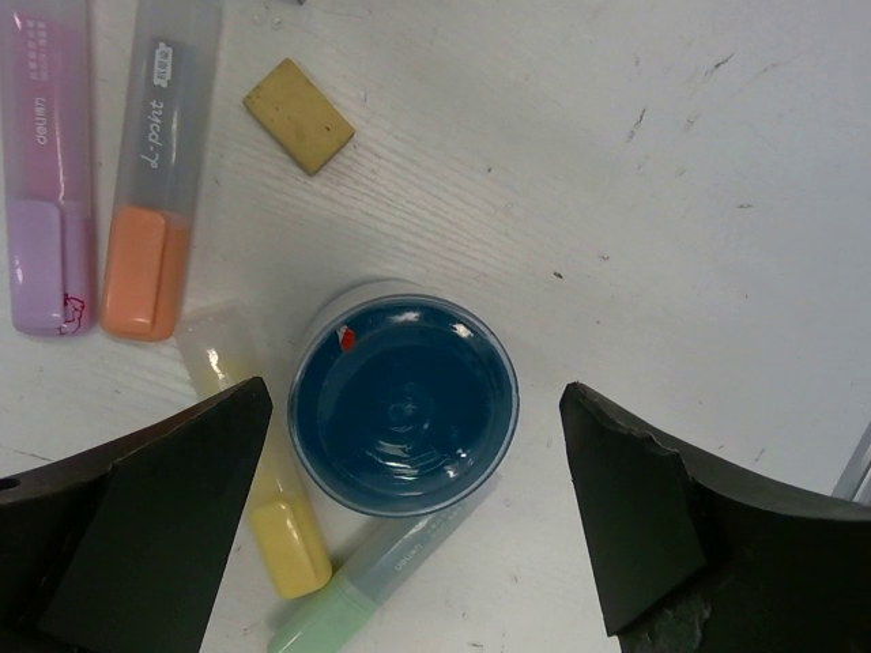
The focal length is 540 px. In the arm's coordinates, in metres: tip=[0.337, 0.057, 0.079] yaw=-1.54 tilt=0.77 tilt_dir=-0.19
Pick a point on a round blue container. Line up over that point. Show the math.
Round blue container: at (403, 407)
Going straight down, the gripper lands at: (413, 393)
Error right in the picture ≈ -0.003 m
Error up in the picture ≈ -0.003 m
Picture right, in the arm's axes = (cos(yaw), sin(yaw)) = (cos(-1.54), sin(-1.54)) = (0.031, -1.000)
Picture up, in the arm's axes = (-sin(yaw), cos(yaw)) = (1.000, 0.031)
Move = error right * picture right + error up * picture up = -0.003 * (0.031, -1.000) + (-0.003) * (1.000, 0.031) = (-0.003, 0.003) m
New position = tip + move = (0.337, 0.057) + (-0.003, 0.003) = (0.334, 0.060) m
Distance to move = sqrt((-0.003)^2 + 0.003^2) = 0.004 m
Lined up before moving (within 0.02 m)? 0.004 < 0.02, so yes
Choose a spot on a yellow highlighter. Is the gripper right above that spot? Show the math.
Yellow highlighter: at (215, 346)
Going straight down, the gripper lands at: (413, 393)
Error right in the picture ≈ -0.065 m
Error up in the picture ≈ 0.005 m
Picture right, in the arm's axes = (cos(yaw), sin(yaw)) = (cos(-1.54), sin(-1.54)) = (0.031, -1.000)
Picture up, in the arm's axes = (-sin(yaw), cos(yaw)) = (1.000, 0.031)
Move = error right * picture right + error up * picture up = -0.065 * (0.031, -1.000) + 0.005 * (1.000, 0.031) = (0.003, 0.065) m
New position = tip + move = (0.337, 0.057) + (0.003, 0.065) = (0.340, 0.122) m
Distance to move = sqrt(0.003^2 + 0.065^2) = 0.065 m
Lined up (within 0.02 m)? 0.065 >= 0.02, so no
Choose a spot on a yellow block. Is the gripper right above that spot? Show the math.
Yellow block: at (286, 102)
Going straight down, the gripper lands at: (413, 393)
Error right in the picture ≈ -0.035 m
Error up in the picture ≈ 0.089 m
Picture right, in the arm's axes = (cos(yaw), sin(yaw)) = (cos(-1.54), sin(-1.54)) = (0.031, -1.000)
Picture up, in the arm's axes = (-sin(yaw), cos(yaw)) = (1.000, 0.031)
Move = error right * picture right + error up * picture up = -0.035 * (0.031, -1.000) + 0.089 * (1.000, 0.031) = (0.088, 0.038) m
New position = tip + move = (0.337, 0.057) + (0.088, 0.038) = (0.425, 0.095) m
Distance to move = sqrt(0.088^2 + 0.038^2) = 0.096 m
Lined up (within 0.02 m)? 0.096 >= 0.02, so no
